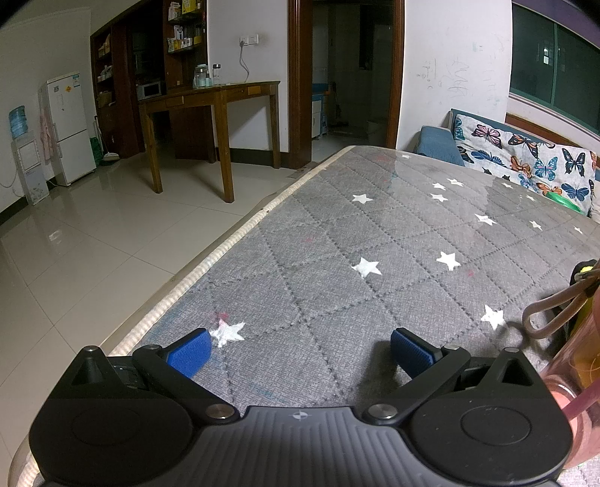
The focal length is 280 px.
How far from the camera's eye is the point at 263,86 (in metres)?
1.69

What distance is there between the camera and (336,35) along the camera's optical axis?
10.013ft

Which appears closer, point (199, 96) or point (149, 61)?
point (199, 96)

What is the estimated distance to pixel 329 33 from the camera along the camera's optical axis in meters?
2.92

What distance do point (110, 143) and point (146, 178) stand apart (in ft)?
4.41

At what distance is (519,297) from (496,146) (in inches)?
64.75

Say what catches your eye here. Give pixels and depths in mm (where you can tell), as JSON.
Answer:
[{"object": "pink see-through bottle", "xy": [578, 370]}, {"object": "table", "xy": [337, 232], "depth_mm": 243}]

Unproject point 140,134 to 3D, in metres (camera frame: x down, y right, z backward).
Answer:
(-1.644, -1.962, -2.694)

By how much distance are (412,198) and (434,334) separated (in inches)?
7.90

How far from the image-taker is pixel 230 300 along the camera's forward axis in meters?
0.18

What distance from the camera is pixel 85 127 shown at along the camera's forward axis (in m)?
2.08

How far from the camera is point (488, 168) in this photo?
125.4 cm

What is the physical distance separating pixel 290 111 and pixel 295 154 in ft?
1.22

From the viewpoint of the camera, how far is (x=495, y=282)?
19.1cm

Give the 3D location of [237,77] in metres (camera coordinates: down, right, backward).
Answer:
(-1.603, -0.538, -1.892)

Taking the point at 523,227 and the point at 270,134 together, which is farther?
the point at 270,134

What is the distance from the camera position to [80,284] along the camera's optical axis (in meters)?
1.11

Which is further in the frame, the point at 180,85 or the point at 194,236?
the point at 180,85
